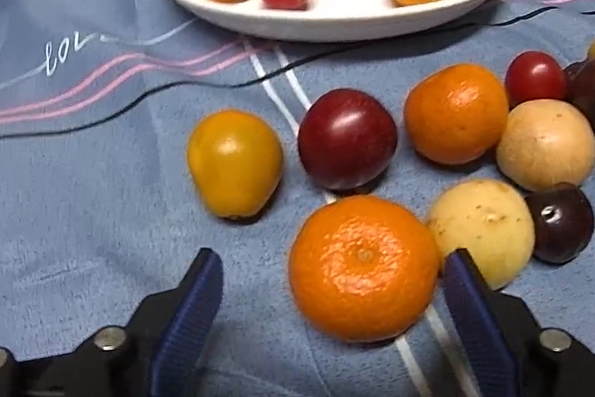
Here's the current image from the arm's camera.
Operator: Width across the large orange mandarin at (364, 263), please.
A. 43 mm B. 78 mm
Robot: A
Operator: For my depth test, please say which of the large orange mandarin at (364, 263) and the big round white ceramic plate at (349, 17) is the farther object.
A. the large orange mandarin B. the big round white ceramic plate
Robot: B
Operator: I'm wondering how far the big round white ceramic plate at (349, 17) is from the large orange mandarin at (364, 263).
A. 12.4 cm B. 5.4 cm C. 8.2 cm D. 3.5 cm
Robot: A
